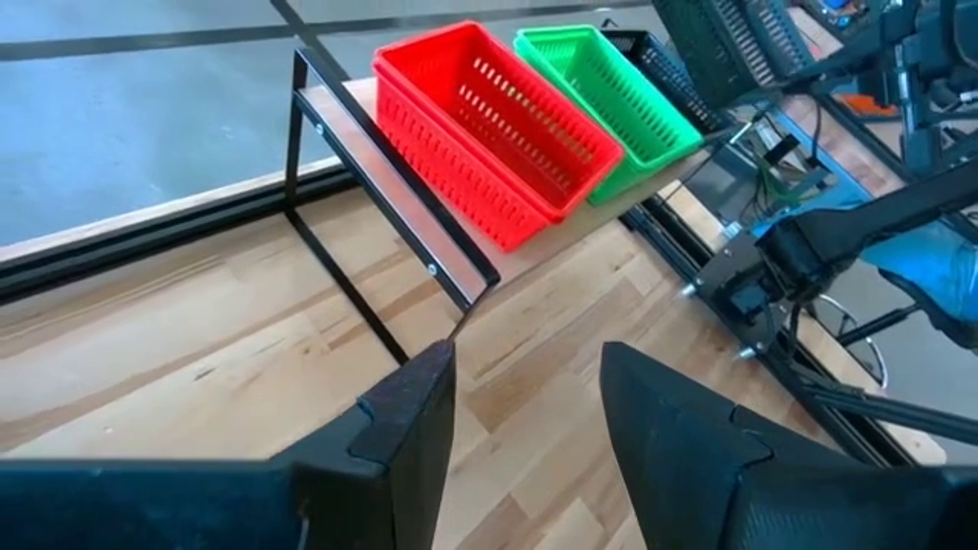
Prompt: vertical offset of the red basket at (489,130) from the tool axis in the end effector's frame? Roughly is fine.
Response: 3 cm up

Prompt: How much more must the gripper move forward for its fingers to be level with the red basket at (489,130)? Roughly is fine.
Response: 29 cm

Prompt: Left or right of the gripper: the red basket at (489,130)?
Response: Left

